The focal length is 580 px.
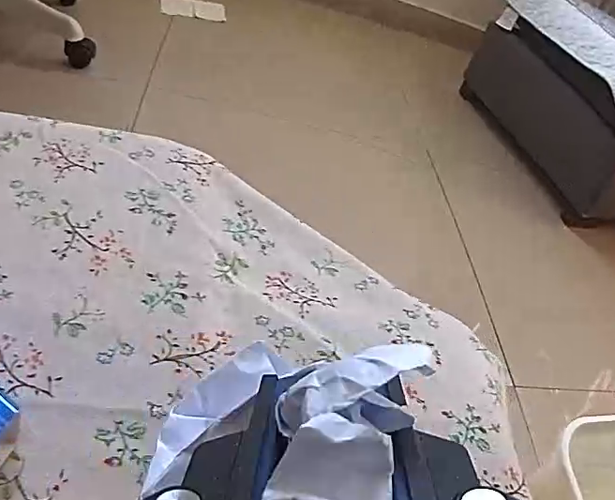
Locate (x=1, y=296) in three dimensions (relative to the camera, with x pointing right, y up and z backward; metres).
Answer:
(-0.193, -0.029, -0.328)

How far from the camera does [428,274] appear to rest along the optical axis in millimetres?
905

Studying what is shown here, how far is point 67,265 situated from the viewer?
0.362 meters

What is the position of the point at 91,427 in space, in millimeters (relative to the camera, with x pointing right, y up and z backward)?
(-119, -96, -290)

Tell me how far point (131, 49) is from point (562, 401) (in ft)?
3.476

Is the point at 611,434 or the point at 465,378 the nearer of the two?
the point at 465,378

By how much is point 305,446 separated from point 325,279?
36.8 cm

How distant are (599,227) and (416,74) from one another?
632 mm

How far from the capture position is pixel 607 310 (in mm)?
991

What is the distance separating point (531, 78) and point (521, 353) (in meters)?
0.718

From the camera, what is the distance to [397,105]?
1313mm

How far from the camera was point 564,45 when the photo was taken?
3.634 feet

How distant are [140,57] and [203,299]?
0.904m

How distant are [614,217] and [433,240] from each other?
524 mm

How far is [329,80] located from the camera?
4.268ft

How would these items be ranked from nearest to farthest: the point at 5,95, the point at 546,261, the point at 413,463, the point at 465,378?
the point at 413,463 → the point at 465,378 → the point at 5,95 → the point at 546,261

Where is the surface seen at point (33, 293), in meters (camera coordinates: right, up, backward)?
(-0.174, -0.027, -0.338)

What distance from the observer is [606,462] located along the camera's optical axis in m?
0.464

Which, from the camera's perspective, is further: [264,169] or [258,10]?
[258,10]

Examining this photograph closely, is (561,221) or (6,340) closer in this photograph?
(6,340)

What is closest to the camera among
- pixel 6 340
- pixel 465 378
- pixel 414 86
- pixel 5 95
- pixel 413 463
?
pixel 413 463

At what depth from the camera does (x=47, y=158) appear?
1.402 ft

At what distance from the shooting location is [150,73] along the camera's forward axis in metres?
1.091
